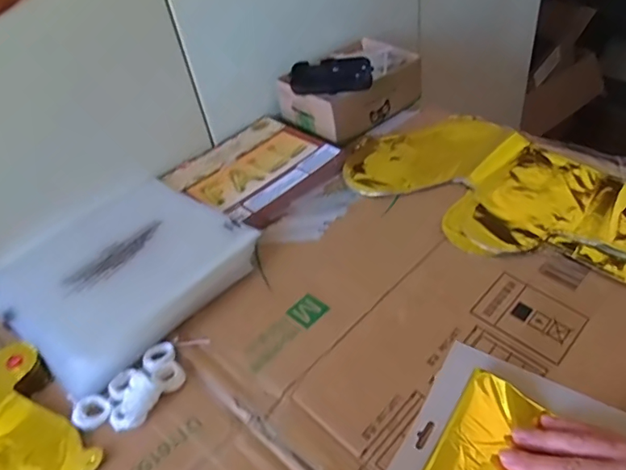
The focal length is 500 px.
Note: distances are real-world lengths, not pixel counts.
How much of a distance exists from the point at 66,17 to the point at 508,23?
121.7 cm

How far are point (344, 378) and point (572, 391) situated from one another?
0.195 meters

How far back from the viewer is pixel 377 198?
0.616 metres

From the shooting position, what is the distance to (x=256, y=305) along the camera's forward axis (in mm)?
525

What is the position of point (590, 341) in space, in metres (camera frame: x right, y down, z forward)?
(0.256, 0.098, 0.446)

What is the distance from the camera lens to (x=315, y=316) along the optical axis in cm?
50.2

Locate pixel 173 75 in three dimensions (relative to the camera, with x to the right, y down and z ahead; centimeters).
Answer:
(-18.4, -21.1, 68.4)

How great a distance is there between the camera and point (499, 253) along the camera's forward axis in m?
0.523

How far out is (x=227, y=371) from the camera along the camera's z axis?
1.545 feet

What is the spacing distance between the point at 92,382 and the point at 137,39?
1.382ft

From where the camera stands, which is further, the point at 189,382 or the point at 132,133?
the point at 132,133

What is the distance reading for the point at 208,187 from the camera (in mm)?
658

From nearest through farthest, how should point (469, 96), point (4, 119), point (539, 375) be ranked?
point (539, 375) < point (4, 119) < point (469, 96)

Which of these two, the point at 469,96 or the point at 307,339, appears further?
the point at 469,96

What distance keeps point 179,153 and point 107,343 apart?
33.3 cm

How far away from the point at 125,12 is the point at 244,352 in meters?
0.441

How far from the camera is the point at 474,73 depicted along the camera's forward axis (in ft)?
5.431

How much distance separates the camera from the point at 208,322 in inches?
20.31

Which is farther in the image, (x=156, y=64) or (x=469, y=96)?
(x=469, y=96)

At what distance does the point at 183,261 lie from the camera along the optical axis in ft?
1.808

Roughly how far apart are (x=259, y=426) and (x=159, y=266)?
0.214 metres

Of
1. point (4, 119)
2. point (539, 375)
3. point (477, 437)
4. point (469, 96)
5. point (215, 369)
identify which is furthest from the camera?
point (469, 96)

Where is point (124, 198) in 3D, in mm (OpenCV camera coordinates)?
(-233, -46, 649)
